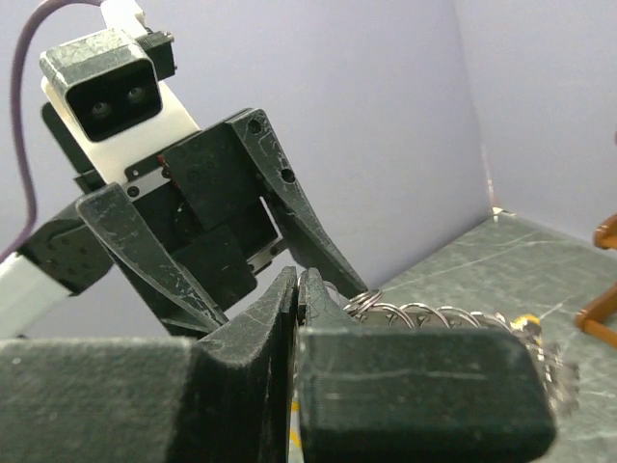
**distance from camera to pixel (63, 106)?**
About 7.6 in

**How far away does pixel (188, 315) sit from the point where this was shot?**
About 7.8 in

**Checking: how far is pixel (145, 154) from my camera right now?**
About 8.2 in

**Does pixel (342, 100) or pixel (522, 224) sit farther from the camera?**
Pixel (522, 224)

